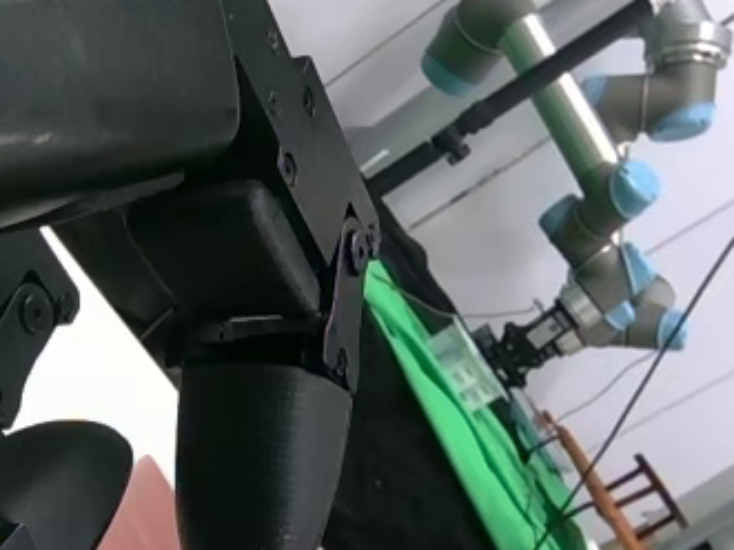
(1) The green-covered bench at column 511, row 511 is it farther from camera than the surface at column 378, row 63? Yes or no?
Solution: No.
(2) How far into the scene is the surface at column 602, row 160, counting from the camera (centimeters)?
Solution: 140.4 centimeters.
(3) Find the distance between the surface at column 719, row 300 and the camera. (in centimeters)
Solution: 213.6 centimeters.
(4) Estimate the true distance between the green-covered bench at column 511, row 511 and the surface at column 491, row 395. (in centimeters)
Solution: 18.4 centimeters.
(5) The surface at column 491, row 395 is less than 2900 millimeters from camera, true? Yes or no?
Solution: Yes.
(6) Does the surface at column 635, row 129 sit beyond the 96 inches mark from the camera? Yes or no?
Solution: No.
